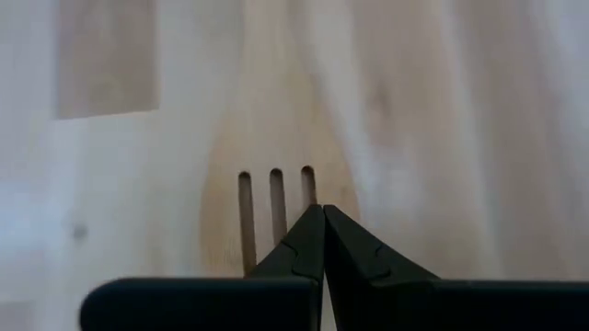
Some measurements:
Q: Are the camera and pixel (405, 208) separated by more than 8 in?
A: no
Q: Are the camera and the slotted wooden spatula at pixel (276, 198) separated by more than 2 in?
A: yes
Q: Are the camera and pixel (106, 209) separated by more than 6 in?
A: no
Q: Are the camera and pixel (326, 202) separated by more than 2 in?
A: yes
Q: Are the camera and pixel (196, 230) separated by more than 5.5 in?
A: no
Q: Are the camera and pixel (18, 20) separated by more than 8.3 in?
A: no
